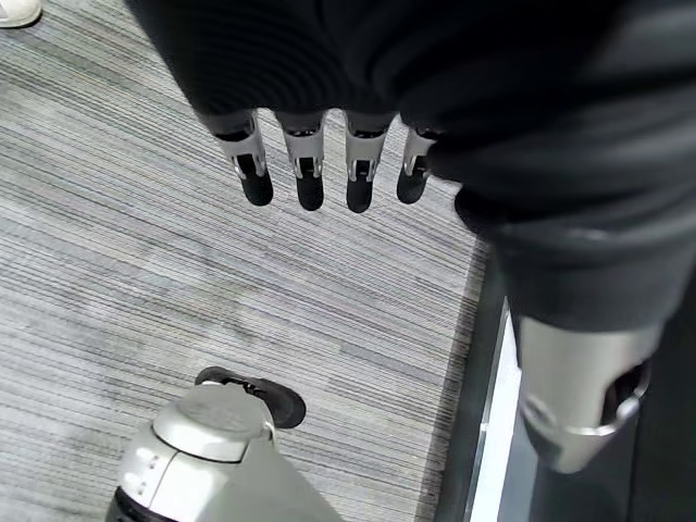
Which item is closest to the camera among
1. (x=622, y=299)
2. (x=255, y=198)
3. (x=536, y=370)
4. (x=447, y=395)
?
(x=622, y=299)

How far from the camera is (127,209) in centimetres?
56.3

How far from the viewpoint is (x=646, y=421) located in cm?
64.3

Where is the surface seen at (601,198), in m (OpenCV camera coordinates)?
(0.031, -0.011, 0.044)

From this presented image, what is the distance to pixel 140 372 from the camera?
537 millimetres

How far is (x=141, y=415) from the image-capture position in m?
0.53

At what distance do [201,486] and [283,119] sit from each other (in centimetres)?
21.7

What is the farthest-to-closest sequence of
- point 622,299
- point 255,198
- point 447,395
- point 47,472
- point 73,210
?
point 447,395
point 73,210
point 47,472
point 255,198
point 622,299

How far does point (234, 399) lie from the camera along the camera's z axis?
0.27 metres

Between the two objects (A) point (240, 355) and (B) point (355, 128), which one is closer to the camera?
(B) point (355, 128)

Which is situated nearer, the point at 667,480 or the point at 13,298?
the point at 13,298

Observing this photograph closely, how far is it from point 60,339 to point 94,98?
399 millimetres

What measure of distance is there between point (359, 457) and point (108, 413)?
0.42 metres

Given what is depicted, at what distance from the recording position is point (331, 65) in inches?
2.64

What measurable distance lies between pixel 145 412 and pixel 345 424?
32.9 cm

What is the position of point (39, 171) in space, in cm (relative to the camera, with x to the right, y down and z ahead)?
(-49.4, -17.1, 53.1)

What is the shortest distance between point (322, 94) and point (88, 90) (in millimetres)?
713

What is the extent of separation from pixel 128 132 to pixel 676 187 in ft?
2.39

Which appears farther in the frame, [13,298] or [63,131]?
[63,131]

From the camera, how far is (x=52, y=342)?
19.90 inches

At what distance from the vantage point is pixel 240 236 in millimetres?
615

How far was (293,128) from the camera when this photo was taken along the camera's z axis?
0.452 feet

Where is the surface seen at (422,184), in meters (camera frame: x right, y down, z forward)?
(0.033, -0.048, 0.169)
